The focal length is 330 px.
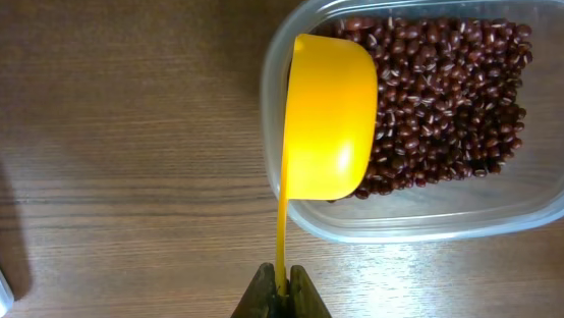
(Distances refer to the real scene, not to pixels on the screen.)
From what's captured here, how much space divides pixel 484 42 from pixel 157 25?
7.31 inches

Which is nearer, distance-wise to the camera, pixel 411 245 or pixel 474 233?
pixel 474 233

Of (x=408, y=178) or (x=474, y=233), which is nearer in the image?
(x=474, y=233)

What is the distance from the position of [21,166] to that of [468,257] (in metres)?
0.328

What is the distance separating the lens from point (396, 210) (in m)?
0.239

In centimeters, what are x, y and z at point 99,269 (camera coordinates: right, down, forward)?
(-13.5, 8.2, 24.4)

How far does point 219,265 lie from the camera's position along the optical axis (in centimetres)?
24.7

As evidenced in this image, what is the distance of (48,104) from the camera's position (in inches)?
8.21

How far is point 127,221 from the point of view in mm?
234

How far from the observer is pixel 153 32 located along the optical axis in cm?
19.9

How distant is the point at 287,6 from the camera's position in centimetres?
19.7

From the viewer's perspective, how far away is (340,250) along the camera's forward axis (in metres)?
0.247

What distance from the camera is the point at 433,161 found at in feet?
0.633

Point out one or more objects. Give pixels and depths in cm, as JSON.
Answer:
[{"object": "yellow scoop", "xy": [329, 114], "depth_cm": 11.5}]

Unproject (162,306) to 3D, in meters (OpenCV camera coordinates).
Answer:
(-0.093, 0.114, 0.256)

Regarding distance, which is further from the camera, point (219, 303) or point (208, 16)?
point (219, 303)

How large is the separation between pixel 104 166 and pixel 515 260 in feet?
1.032
